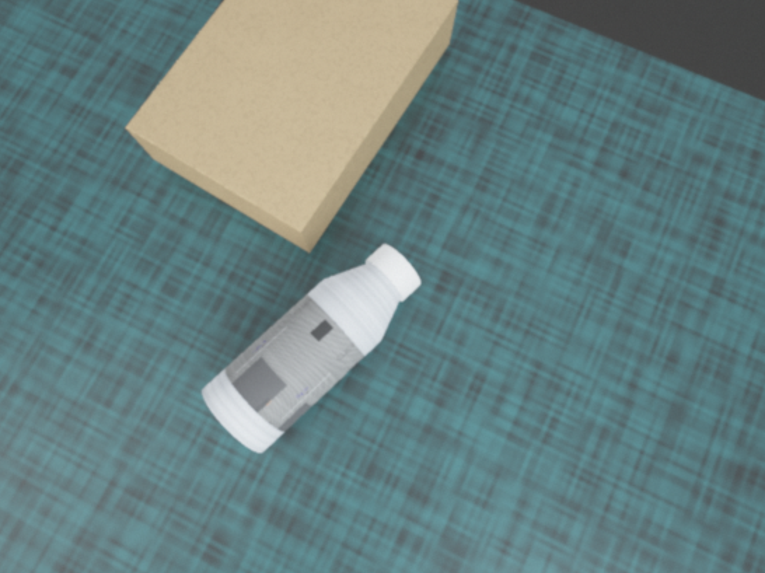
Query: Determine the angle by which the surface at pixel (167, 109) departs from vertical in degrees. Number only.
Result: 90
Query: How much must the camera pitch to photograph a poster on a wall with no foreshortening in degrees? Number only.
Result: 76
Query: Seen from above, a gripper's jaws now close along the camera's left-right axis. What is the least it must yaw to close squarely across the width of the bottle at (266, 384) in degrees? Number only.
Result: 42
